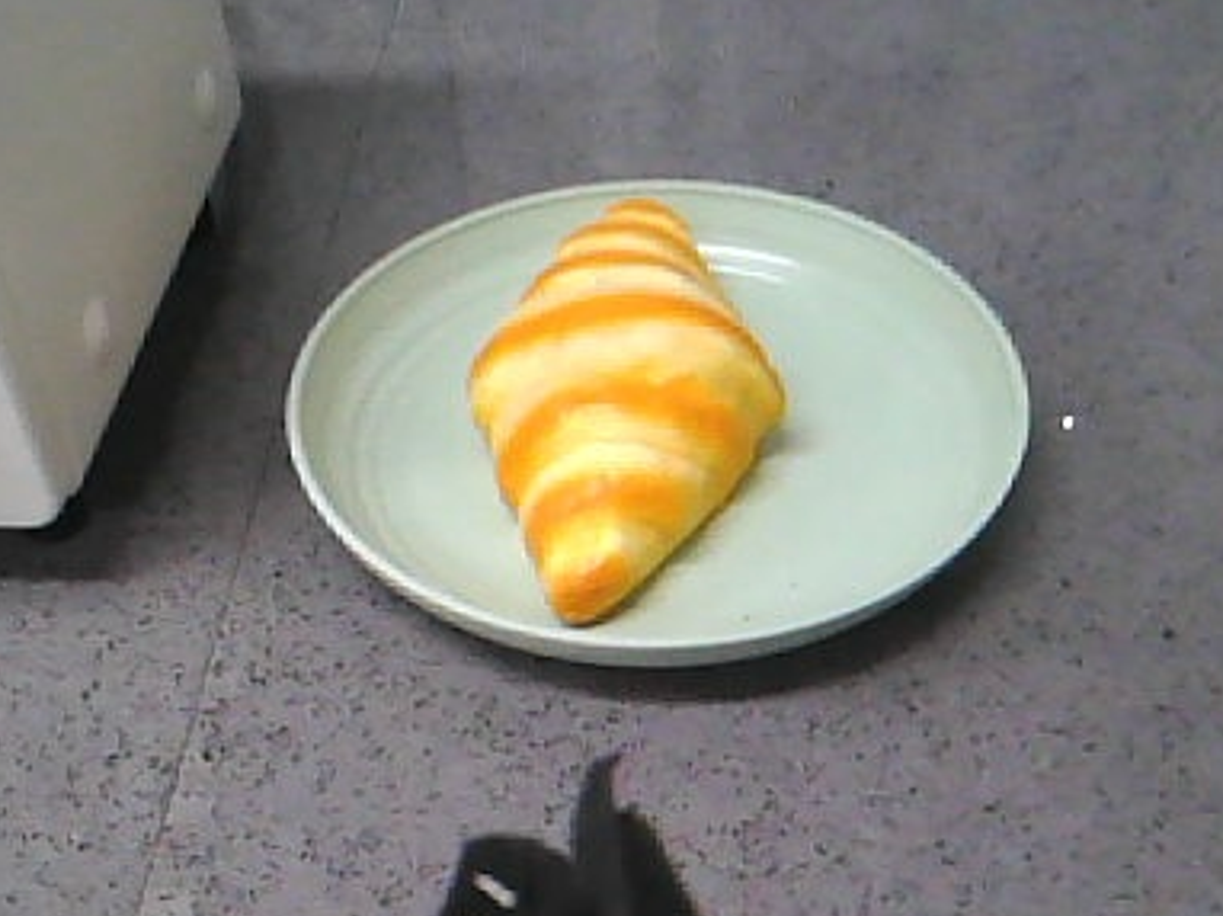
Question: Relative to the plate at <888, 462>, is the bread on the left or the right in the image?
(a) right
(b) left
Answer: (b) left

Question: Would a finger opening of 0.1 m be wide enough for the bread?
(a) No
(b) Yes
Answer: (b) Yes

